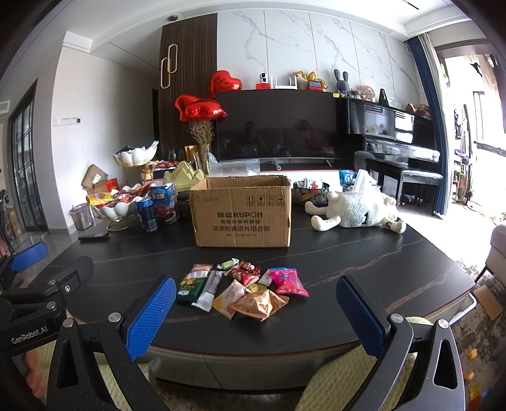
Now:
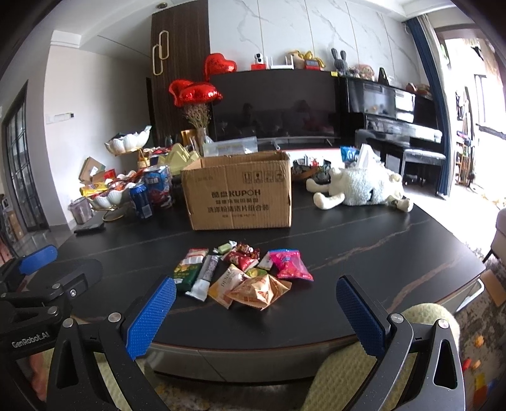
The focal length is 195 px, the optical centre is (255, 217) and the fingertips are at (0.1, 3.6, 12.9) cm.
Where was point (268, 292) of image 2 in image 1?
[267, 304]
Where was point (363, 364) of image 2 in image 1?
[353, 371]
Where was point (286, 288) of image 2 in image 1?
[283, 302]
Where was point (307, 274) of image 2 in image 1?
[303, 290]
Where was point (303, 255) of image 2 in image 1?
[300, 273]
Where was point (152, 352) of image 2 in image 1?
[152, 357]
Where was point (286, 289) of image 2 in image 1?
[284, 303]
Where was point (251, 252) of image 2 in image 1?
[252, 269]
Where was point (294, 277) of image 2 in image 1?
[291, 293]
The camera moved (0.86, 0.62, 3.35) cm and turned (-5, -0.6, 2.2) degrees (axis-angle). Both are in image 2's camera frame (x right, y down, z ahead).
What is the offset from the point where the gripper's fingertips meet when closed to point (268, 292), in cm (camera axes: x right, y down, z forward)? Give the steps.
Match in image 1: (267, 304)
Lens distortion: small
With the camera's turn undone = (267, 304) rotated by (5, 0.6, -2.2) degrees = (272, 284)
Disparity in y = 284 - 292 = -8 px, too small to triangulate
Depth by eye ≈ 24.8 cm
Right of the camera ≈ 1.6 cm
Down from the camera ≈ 10.0 cm
From the fingertips = (right, down, depth) - fingertips = (1.6, 10.0, 24.8) - (0.1, 3.6, 12.9) = (1.5, 6.4, 11.9) cm
Between the fingers? no
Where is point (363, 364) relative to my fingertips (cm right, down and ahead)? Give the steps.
Match in image 1: (353, 371)
Lens distortion: too large to triangulate
Depth by eye ≈ 14.9 cm
Right of the camera ≈ 12.2 cm
Down from the camera ≈ 16.8 cm
From the fingertips = (right, down, depth) - fingertips = (12.2, 16.8, 14.9) - (0.1, 3.6, 12.9) = (12.1, 13.2, 2.0) cm
Between the fingers? no
